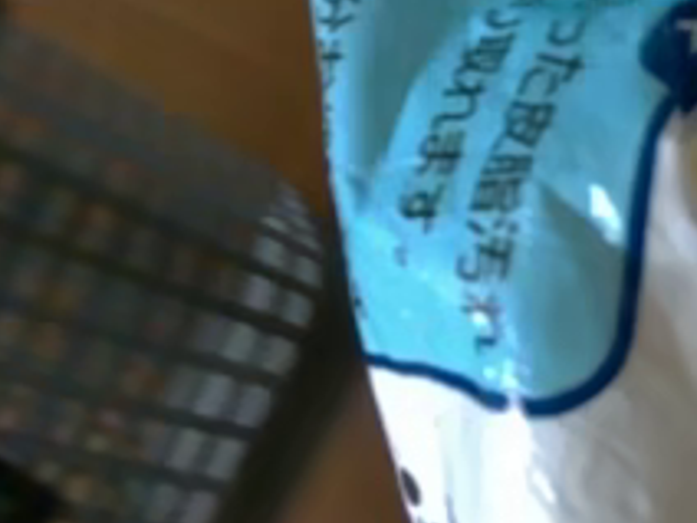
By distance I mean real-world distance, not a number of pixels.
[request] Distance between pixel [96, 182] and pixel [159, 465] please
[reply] ~16.4 cm
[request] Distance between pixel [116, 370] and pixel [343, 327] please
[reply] ~12.3 cm
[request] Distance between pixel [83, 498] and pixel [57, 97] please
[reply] ~21.8 cm
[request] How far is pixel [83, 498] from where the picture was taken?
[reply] ~62.5 cm
